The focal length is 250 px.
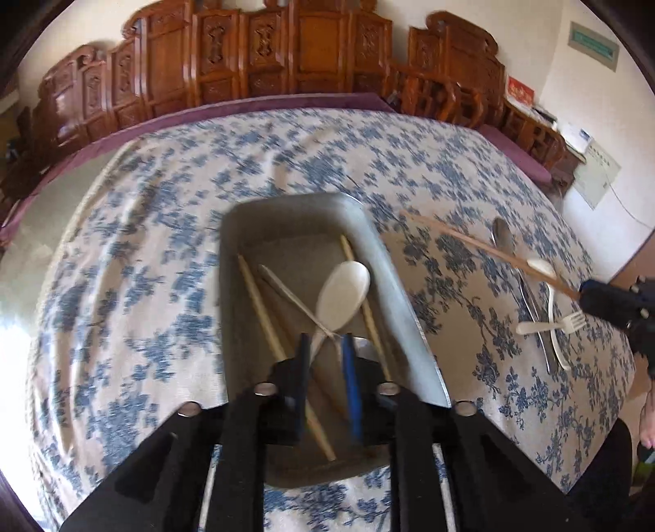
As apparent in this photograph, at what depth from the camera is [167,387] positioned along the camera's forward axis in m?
0.16

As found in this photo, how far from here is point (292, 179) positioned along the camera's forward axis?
0.31 meters

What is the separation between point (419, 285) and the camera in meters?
0.23

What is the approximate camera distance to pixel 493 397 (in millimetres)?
171

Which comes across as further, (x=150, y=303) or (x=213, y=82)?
(x=213, y=82)

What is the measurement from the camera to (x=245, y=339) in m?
0.19

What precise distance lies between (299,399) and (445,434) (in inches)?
1.95

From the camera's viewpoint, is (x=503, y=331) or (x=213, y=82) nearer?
(x=503, y=331)

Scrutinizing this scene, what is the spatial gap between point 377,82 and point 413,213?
1088 millimetres

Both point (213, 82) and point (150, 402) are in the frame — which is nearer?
point (150, 402)

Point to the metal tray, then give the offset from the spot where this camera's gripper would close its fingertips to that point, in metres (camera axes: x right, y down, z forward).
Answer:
(286, 213), offset (-0.037, -0.094, 0.090)

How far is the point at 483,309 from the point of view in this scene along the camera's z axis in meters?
0.22

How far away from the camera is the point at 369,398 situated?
0.247 ft

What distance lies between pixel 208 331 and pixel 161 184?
0.860ft

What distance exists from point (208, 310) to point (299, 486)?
15.8 cm

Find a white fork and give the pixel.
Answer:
(552, 323)

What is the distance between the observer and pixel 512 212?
1.114ft

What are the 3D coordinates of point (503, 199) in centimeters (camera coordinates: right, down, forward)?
(32.0, -14.5, 36.0)

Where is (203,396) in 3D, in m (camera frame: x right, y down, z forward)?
(-0.093, 0.089, 0.158)
